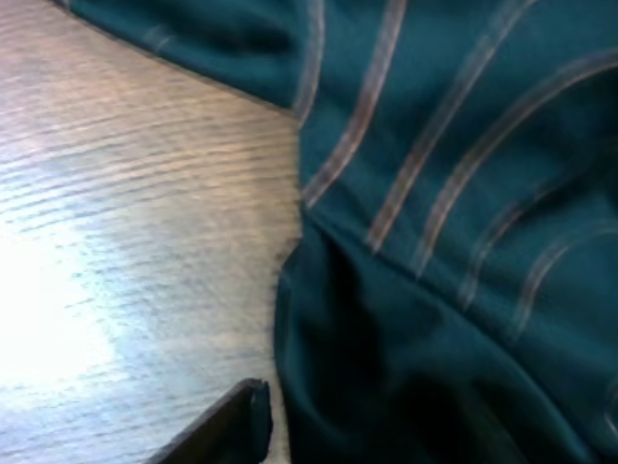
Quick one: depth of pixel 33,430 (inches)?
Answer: 5 inches
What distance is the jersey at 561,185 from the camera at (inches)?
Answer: 3 inches
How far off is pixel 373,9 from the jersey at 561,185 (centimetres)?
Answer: 5 centimetres
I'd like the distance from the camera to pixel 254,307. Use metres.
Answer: 0.11 metres
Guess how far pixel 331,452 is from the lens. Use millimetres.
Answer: 97 millimetres
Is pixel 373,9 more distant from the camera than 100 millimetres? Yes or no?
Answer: no
